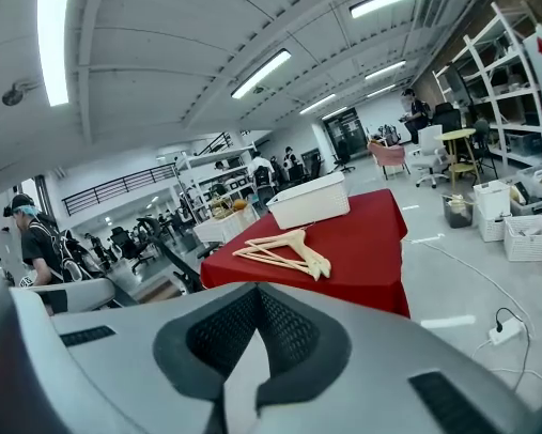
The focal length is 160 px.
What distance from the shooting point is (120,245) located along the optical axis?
2882 millimetres

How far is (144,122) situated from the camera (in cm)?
223.7

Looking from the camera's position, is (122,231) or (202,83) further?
(122,231)

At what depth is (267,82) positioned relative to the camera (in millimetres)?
2835

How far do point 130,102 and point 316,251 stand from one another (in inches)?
120.40

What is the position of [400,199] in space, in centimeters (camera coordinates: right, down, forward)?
(201.8, -23.5, 217.1)

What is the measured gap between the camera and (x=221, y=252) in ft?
2.677

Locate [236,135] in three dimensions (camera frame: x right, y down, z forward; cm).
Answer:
(-94.3, -228.8, 412.1)

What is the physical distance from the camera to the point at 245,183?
373.0cm

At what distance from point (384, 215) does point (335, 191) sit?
0.202m

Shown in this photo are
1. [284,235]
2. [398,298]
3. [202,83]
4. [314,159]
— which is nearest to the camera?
[398,298]

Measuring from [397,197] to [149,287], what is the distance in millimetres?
4270

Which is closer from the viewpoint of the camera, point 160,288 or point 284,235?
point 284,235

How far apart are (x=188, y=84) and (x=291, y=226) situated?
2820mm

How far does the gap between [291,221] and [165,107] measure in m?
3.126

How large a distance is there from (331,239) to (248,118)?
16.277ft

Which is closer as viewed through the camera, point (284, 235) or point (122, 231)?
point (284, 235)

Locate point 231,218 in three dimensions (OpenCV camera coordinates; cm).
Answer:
(-50.2, 2.4, 201.8)

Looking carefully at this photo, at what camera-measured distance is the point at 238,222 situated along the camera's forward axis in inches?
82.60

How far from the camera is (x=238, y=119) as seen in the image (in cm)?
423.2

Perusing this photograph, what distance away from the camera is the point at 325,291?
0.356 metres

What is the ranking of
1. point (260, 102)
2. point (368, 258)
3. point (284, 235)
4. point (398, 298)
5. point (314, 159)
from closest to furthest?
point (398, 298), point (368, 258), point (284, 235), point (314, 159), point (260, 102)

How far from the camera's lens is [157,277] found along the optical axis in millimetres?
2408
